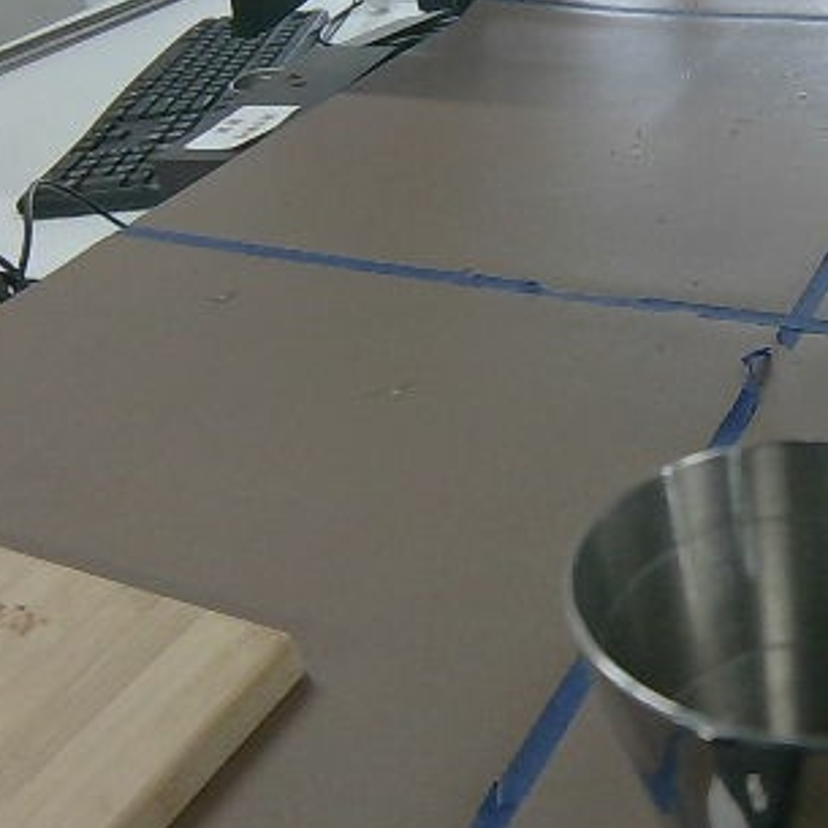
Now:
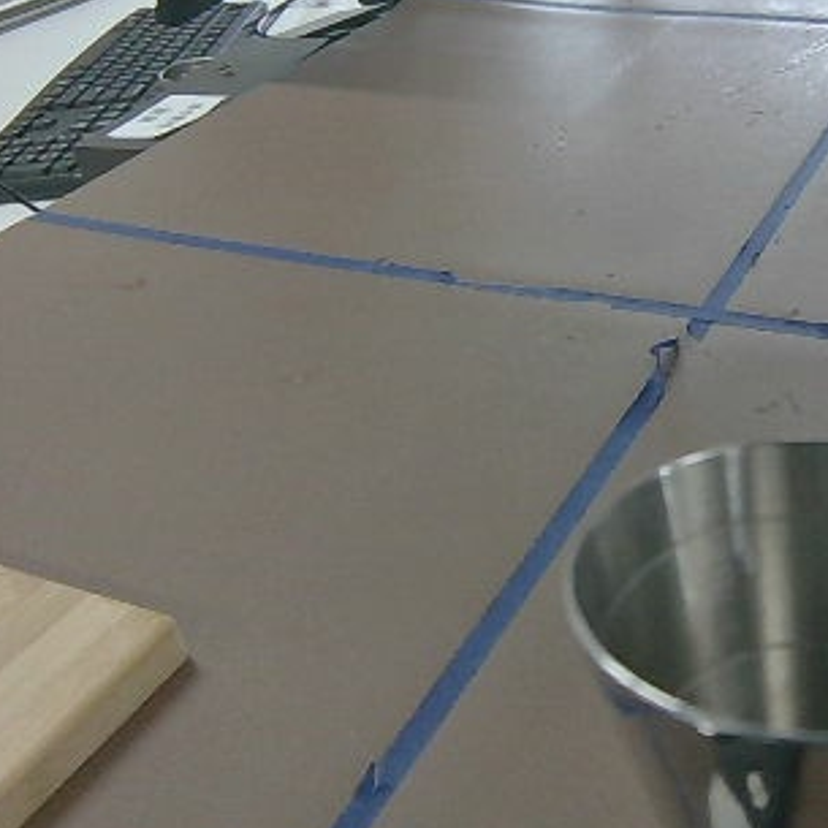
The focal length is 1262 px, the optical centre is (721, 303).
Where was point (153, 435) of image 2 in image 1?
[253, 450]
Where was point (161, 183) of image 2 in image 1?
[242, 195]
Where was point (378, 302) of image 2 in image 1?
[466, 313]
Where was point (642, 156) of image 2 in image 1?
[718, 162]
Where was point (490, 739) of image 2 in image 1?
[610, 756]
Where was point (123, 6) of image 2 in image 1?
[186, 17]
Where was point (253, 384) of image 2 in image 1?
[349, 397]
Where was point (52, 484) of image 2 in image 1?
[158, 499]
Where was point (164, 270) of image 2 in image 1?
[252, 283]
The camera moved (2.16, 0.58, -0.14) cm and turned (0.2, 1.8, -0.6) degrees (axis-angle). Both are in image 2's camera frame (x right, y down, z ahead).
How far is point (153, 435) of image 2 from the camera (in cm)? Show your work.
In image 1: (253, 450)
Lens distortion: small
With the camera's turn undone = (253, 450) rotated by (-0.2, -1.8, 0.6) degrees = (206, 451)
Shift in x = 206 - 153 = 53 px
Pixels from centre = 206 - 721 = -515 px
Depth = (focal length * move right - pixels from centre * move ahead) / shift = (1262 * 2.16 - (-515) * (-0.14)) / 53 = (2725.92 - 72.1) / 53 = 2653.82 / 53 = 50.1 cm
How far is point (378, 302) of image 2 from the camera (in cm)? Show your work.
In image 1: (466, 313)
Lens distortion: small
With the camera's turn undone = (466, 313) rotated by (-0.2, -1.8, 0.6) degrees = (424, 315)
Shift in x = 424 - 378 = 46 px
Pixels from centre = 424 - 721 = -297 px
Depth = (focal length * move right - pixels from centre * move ahead) / shift = (1262 * 2.16 - (-297) * (-0.14)) / 46 = (2725.92 - 41.58) / 46 = 2684.34 / 46 = 58.4 cm
